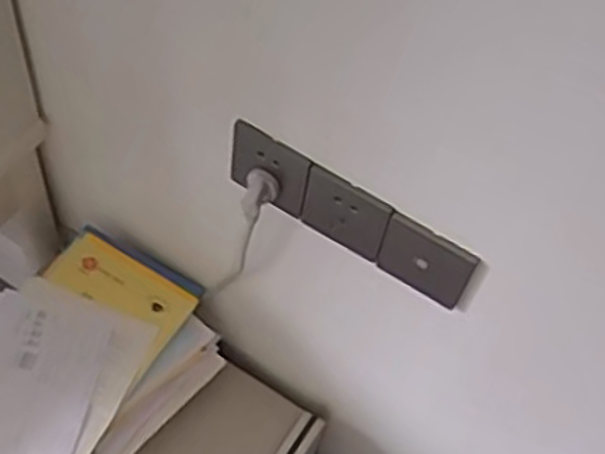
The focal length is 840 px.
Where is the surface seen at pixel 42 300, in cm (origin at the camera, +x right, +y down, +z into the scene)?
(-31.4, 8.9, 100.7)

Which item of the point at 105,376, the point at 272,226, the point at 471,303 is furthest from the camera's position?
the point at 105,376

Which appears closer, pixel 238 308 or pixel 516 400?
pixel 516 400

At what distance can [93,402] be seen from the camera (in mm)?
955

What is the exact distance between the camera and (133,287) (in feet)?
3.42

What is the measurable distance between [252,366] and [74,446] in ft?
0.92

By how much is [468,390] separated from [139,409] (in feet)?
1.28

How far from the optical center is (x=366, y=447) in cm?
112.7

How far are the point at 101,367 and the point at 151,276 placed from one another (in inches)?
5.46

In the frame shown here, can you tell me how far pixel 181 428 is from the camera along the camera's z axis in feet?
3.51

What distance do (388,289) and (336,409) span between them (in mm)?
328

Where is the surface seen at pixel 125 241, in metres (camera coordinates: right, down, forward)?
(-0.230, 0.019, 1.085)

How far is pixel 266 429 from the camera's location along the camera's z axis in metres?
1.10

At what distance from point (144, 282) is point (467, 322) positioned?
0.43m

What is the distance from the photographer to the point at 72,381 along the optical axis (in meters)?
0.96

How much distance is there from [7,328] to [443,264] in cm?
52.6

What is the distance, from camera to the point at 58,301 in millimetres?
1009

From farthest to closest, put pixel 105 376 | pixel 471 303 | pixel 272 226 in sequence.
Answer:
pixel 105 376 > pixel 272 226 > pixel 471 303

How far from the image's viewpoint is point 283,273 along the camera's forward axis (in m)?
0.91

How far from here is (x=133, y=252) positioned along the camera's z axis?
1074 mm

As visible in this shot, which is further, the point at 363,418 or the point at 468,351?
the point at 363,418

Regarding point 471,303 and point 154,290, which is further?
point 154,290

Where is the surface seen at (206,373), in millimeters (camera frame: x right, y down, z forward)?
(-121, 185, 1059)
